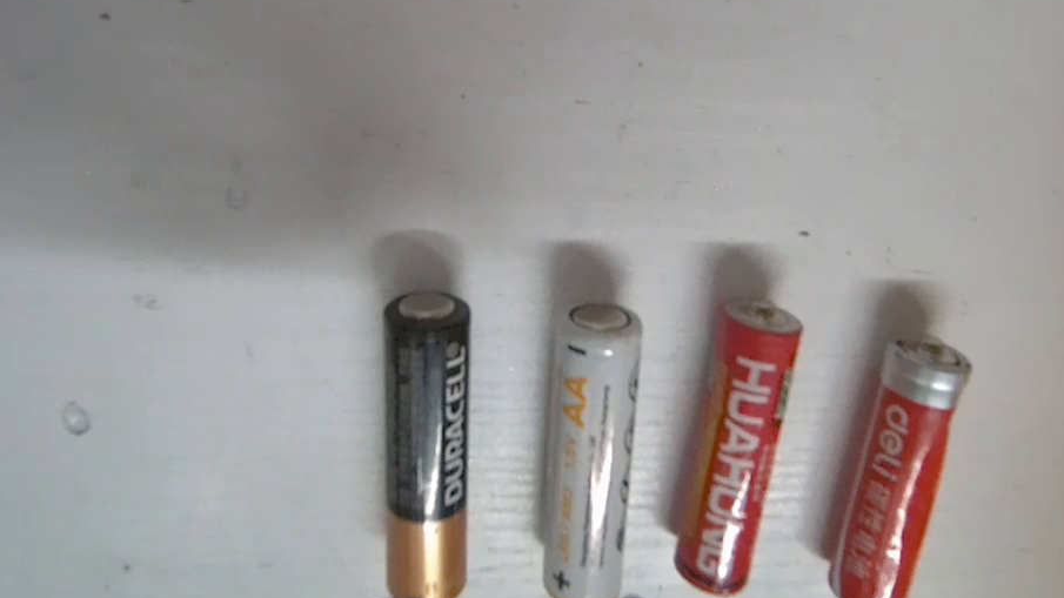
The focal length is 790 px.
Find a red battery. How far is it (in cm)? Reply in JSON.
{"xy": [756, 338], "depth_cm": 12.7}
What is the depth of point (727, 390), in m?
0.13
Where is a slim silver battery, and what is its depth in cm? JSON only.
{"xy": [600, 334], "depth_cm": 12.4}
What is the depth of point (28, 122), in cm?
11.8
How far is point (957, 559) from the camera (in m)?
0.16
